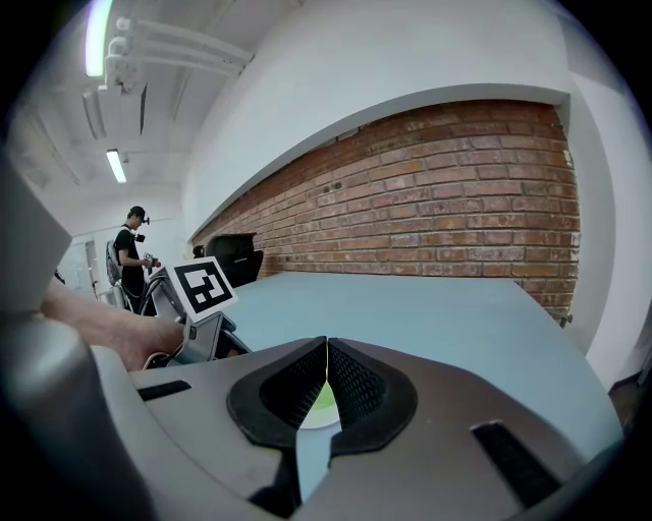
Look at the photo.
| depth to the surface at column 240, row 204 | 126.8 cm |
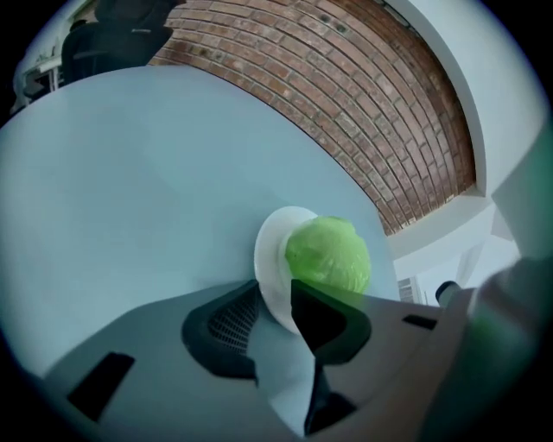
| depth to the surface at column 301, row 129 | 47.9 cm |
